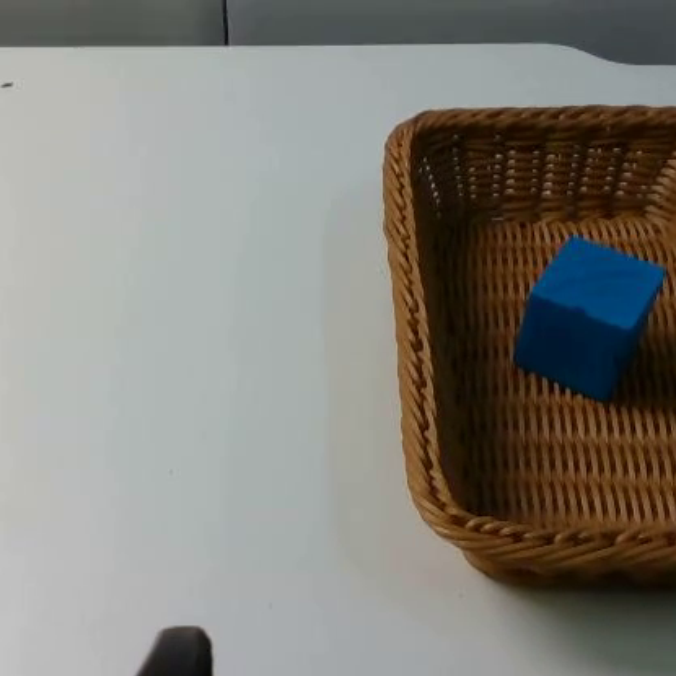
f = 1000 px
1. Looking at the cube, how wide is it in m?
0.05 metres
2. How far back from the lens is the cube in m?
0.48 metres
